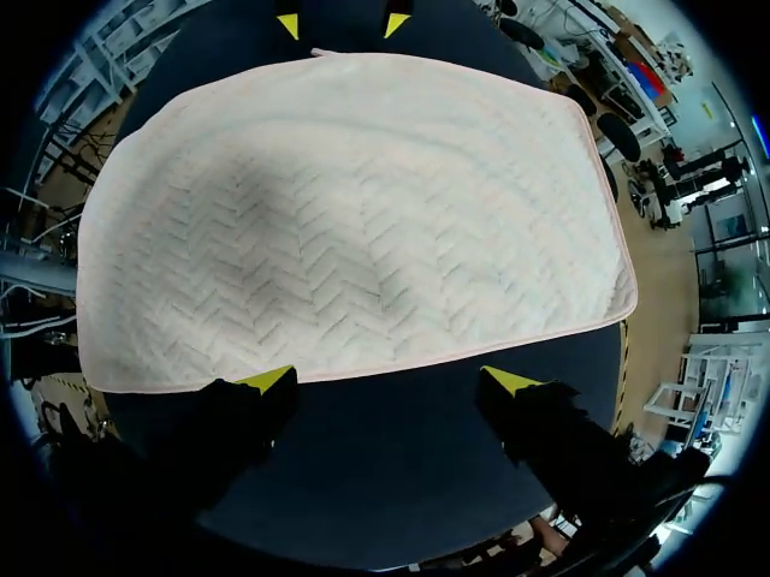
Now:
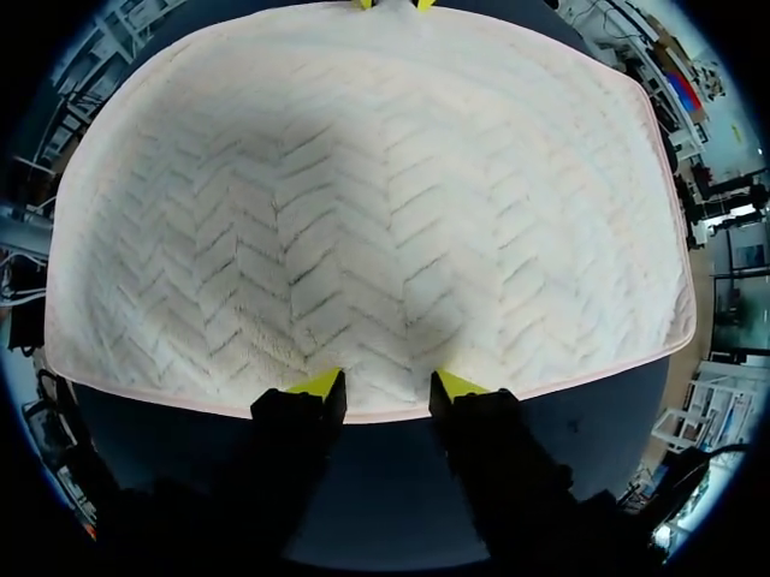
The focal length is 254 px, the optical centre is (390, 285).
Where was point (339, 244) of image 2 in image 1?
[340, 266]
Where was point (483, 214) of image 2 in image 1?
[426, 239]
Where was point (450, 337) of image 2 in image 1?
[411, 315]
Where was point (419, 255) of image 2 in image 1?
[387, 268]
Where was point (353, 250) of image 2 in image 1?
[348, 269]
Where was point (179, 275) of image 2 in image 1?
[230, 293]
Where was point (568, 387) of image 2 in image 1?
[506, 348]
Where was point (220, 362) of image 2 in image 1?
[266, 347]
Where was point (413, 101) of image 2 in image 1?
[378, 164]
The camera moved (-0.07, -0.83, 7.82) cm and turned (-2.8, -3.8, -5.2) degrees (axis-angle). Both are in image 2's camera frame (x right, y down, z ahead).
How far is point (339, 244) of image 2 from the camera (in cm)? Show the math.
In image 1: (340, 266)
Lens distortion: small
Without the rotation = (340, 266) rotated by (2.8, 3.8, 5.2) degrees = (360, 250)
Parallax in x = 360 − 339 = 21 px
Pixels from centre = 360 − 390 = -30 px
Depth = (focal length × move right − pixels from centre × move ahead) / parallax = (254 × (-0.07) − (-30) × 7.82) / 21 = (-17.78 − (-234.6)) / 21 = 216.82 / 21 = 10.3 cm
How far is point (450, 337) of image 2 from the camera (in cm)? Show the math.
In image 1: (411, 315)
Lens distortion: small
Without the rotation = (411, 315) rotated by (2.8, 3.8, 5.2) degrees = (426, 305)
Parallax in y = 305 − 337 = -32 px
Pixels from centre = 305 − 285 = 20 px
Depth = (focal length × move down − pixels from centre × move ahead) / parallax = (254 × (-0.83) − 20 × 7.82) / (-32) = (-210.82 − 156.4) / (-32) = -367.22 / (-32) = 11.5 cm
